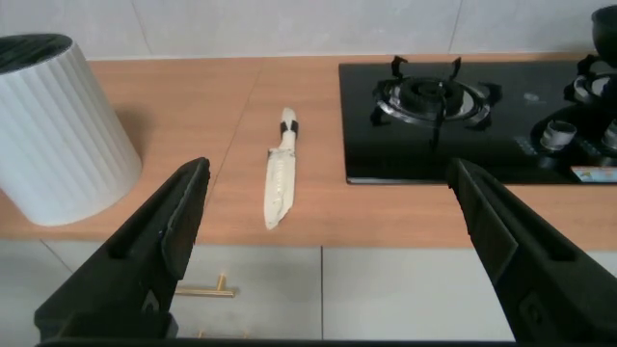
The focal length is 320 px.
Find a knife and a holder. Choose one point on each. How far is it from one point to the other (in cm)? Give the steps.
Knife: pixel (281, 169), depth: about 46.6 cm
Holder: pixel (58, 125), depth: about 35.9 cm
Gap in the image plane: about 25.1 cm
Depth gap = 46.6 - 35.9 = 10.7 cm
Distance = sqrt(gap in the image plane^2 + depth gap^2) = sqrt(25.1^2 + 10.7^2) = 27.3 cm
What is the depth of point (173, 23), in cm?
81.9
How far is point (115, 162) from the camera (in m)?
0.438
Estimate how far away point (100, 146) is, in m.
0.414
